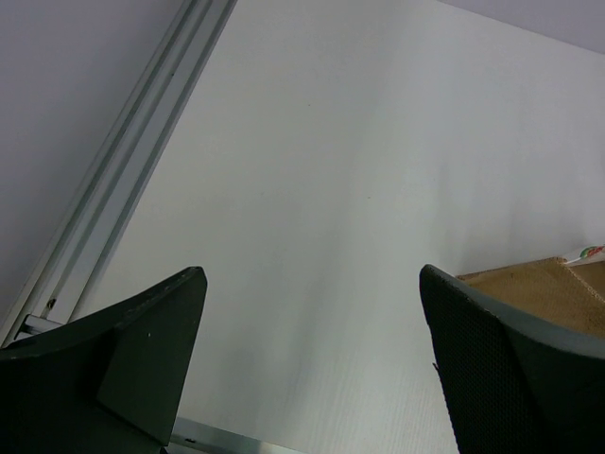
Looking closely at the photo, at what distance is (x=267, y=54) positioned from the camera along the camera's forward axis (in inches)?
21.14

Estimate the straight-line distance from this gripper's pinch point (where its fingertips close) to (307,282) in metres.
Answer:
0.28

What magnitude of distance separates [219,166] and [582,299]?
1.311ft

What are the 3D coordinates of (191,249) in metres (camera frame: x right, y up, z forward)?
(-0.134, -0.025, 0.426)

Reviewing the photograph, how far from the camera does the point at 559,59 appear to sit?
608mm

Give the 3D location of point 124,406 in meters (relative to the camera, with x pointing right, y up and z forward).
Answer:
(-0.044, -0.043, 0.087)

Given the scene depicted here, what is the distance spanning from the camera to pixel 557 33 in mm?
618

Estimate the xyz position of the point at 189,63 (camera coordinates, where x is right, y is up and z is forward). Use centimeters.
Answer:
(-16.6, 23.1, 51.7)

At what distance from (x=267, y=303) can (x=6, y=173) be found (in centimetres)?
30.7

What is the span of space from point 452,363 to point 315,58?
522mm

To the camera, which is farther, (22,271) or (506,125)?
(506,125)

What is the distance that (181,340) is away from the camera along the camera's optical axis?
0.403 ft

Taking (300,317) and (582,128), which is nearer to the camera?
(300,317)

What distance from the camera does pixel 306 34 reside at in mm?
560

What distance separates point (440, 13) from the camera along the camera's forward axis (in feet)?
2.00

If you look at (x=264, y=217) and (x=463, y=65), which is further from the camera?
(x=463, y=65)

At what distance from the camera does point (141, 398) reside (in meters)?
0.10

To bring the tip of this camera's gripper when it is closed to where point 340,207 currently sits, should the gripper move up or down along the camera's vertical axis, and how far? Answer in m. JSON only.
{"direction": "up", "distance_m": 0.044}

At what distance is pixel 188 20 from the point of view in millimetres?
550

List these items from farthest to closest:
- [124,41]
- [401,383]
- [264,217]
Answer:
[124,41] > [264,217] > [401,383]

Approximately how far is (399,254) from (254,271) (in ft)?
0.58

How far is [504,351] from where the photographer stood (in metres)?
0.08

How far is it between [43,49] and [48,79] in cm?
3.1

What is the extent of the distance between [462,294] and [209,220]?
14.56 inches

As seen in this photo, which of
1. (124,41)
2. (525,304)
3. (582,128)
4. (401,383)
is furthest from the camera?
(582,128)

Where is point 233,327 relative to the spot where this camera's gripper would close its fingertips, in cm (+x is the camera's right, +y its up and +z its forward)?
(-8.2, -9.0, 25.3)

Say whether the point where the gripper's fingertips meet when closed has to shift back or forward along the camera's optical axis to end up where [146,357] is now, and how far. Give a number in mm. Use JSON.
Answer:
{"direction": "back", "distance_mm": 50}
